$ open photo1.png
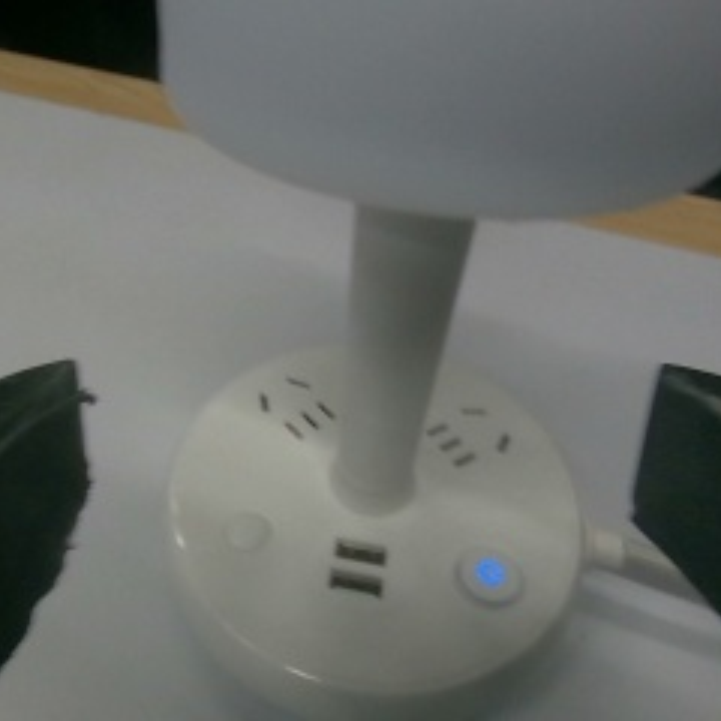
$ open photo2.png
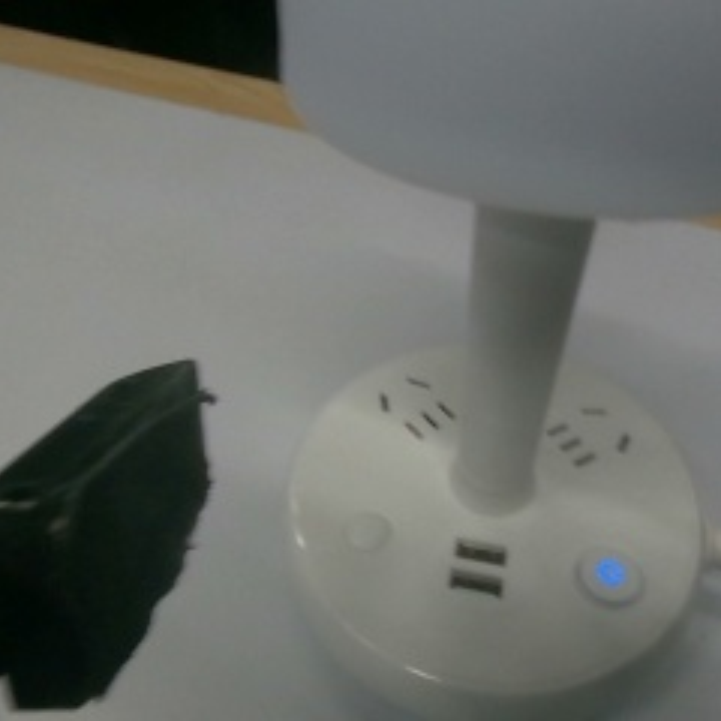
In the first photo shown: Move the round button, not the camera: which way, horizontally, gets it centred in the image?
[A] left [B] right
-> [A]
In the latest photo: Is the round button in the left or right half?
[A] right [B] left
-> [A]
